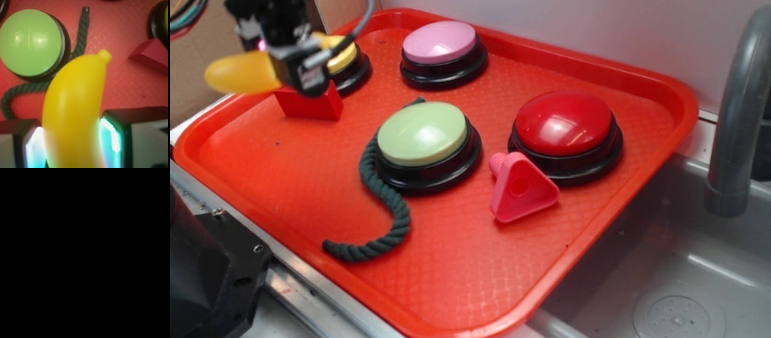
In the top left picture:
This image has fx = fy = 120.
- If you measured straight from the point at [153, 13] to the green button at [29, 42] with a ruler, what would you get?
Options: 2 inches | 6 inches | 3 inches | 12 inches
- 6 inches
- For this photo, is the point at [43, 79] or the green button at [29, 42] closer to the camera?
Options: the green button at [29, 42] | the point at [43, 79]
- the green button at [29, 42]
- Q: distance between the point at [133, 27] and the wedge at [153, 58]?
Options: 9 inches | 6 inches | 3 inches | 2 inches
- 2 inches
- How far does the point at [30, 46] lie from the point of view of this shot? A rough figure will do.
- 4 inches
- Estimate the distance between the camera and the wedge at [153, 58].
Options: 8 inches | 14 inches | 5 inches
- 5 inches
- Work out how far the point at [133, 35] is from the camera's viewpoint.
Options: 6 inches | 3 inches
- 6 inches
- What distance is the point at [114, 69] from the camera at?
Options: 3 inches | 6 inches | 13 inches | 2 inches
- 6 inches
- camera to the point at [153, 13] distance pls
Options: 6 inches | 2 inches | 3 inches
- 6 inches
